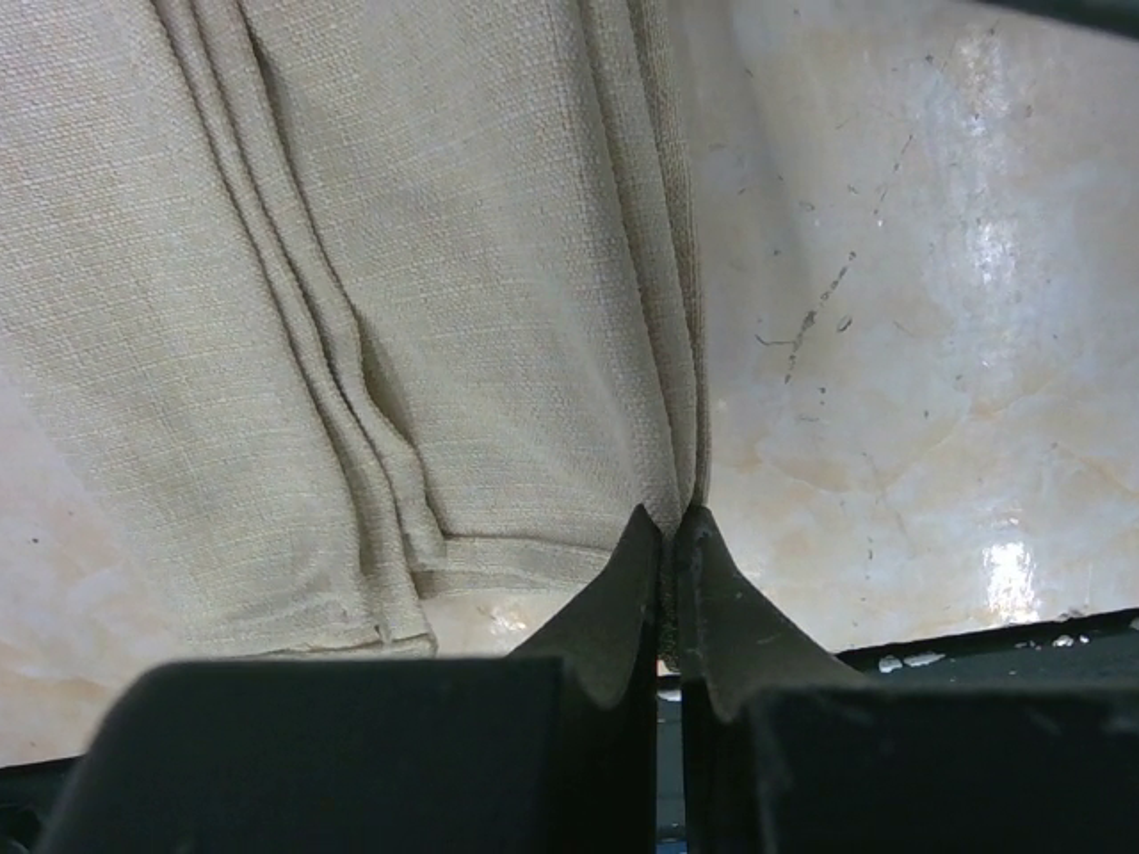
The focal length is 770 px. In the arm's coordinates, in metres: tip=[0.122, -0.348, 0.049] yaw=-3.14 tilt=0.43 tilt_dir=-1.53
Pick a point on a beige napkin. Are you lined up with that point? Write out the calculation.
Beige napkin: at (303, 239)
Spot straight below the gripper: (675, 497)
Gap right in the image ≈ -0.077 m
Gap up in the image ≈ 0.049 m
Image right, in the arm's axes = (cos(yaw), sin(yaw)) = (cos(-3.14), sin(-3.14)) = (-1.000, -0.002)
Image up, in the arm's axes = (-sin(yaw), cos(yaw)) = (0.002, -1.000)
Move = gap right * image right + gap up * image up = -0.077 * (-1.000, -0.002) + 0.049 * (0.002, -1.000) = (0.077, -0.049) m
Target = tip + move = (0.122, -0.348) + (0.077, -0.049) = (0.199, -0.397) m
Length of the move = sqrt(0.077^2 + (-0.049)^2) = 0.091 m
Lined up (within 0.02 m)? 0.091 >= 0.02, so no
